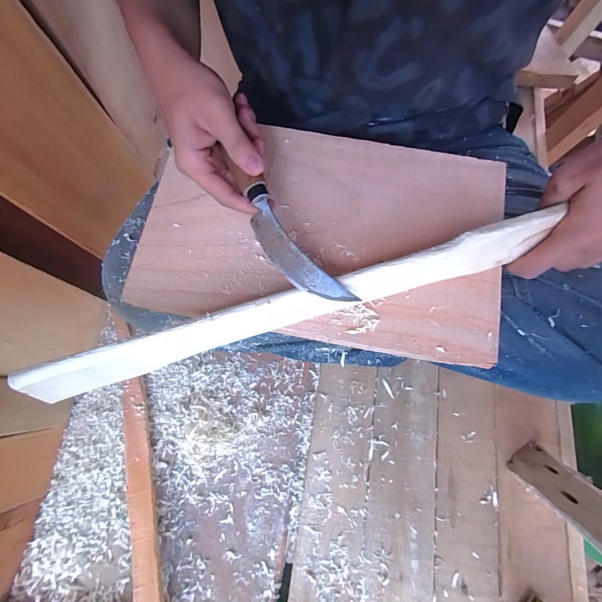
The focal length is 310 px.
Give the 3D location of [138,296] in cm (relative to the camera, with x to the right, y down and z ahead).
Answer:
(-14.2, -0.4, 27.1)

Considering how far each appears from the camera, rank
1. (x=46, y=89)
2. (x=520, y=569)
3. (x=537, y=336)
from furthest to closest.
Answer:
(x=520, y=569) > (x=46, y=89) > (x=537, y=336)

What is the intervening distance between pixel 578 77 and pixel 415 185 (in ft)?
1.750

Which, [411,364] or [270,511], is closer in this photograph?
[270,511]

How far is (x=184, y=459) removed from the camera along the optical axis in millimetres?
421

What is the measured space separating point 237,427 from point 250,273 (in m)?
0.260

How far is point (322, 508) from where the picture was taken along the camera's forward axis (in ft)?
1.351

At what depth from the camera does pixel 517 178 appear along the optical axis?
329 millimetres

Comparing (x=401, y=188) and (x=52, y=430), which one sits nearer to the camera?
(x=401, y=188)

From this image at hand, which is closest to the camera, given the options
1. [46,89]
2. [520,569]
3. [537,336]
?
[537,336]

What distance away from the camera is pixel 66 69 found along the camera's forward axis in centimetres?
34.7

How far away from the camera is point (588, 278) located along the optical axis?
0.895ft

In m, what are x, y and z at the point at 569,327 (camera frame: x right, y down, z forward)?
(0.225, 0.022, 0.260)

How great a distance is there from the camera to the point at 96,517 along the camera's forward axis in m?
0.398

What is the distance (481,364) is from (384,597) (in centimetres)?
34.0

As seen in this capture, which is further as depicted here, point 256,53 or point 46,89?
point 46,89

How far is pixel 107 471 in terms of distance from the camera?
41.1 cm

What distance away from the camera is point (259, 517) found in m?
0.411

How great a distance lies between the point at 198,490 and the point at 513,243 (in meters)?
0.462

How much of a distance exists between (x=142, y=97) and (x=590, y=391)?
678 millimetres

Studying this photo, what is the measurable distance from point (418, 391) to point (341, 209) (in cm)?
31.0

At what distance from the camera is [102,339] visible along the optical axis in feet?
1.516

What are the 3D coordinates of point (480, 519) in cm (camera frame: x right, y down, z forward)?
(24.0, 29.1, 41.3)
